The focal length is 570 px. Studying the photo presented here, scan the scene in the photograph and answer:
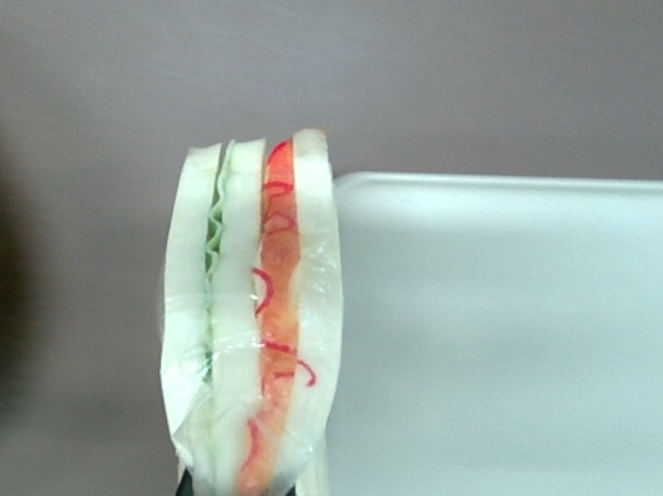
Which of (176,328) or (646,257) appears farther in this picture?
(646,257)

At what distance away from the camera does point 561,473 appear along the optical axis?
323 millimetres

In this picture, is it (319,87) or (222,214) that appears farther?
(319,87)

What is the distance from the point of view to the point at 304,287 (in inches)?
5.65

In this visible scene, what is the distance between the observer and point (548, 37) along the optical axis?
28.1 cm

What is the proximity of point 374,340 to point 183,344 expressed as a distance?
18.3cm

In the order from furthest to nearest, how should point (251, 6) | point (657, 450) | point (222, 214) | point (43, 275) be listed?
point (657, 450)
point (43, 275)
point (251, 6)
point (222, 214)

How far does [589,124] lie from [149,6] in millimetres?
218

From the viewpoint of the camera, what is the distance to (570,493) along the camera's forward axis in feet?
1.069

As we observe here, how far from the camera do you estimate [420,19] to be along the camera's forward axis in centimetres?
27.9

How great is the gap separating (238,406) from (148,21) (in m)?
0.218

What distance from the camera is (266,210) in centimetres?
16.0

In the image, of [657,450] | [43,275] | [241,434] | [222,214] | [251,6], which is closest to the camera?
[241,434]

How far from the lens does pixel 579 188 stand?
294 millimetres

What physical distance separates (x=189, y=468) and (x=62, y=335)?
0.214 m

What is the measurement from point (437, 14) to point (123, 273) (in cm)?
20.2

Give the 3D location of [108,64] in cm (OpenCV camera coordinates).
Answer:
(-10.9, -9.0, 27.8)

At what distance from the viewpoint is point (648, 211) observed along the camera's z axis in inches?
11.67

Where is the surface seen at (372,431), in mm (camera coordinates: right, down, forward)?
(23, 103, 317)

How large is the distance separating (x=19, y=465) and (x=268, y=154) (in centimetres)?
26.6

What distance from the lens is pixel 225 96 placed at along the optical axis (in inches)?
11.13

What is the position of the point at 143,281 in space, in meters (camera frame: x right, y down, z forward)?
(-0.100, 0.018, 0.298)
